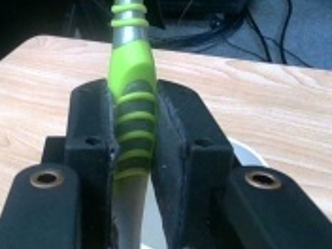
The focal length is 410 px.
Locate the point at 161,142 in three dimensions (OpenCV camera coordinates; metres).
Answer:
(-0.001, 0.004, 0.093)

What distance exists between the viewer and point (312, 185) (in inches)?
12.34

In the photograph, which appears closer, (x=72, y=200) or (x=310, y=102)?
(x=72, y=200)

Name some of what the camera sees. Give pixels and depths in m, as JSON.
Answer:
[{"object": "toothbrush", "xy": [131, 89], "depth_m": 0.096}]

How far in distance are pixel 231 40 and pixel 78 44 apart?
1.193 m

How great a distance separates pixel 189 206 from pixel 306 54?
1.525m

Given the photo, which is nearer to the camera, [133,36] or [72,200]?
[72,200]

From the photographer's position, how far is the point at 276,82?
0.406m

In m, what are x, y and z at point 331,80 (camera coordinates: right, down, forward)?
(0.144, -0.041, 0.396)

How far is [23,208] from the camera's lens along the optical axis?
0.062 metres

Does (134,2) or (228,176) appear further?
(134,2)

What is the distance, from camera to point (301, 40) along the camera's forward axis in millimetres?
1573

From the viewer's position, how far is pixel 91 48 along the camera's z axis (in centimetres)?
53.5

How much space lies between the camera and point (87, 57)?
0.517 metres

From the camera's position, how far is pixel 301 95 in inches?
15.23

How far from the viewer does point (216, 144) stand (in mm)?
79

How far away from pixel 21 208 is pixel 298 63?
150.7cm

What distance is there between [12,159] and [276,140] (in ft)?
0.799
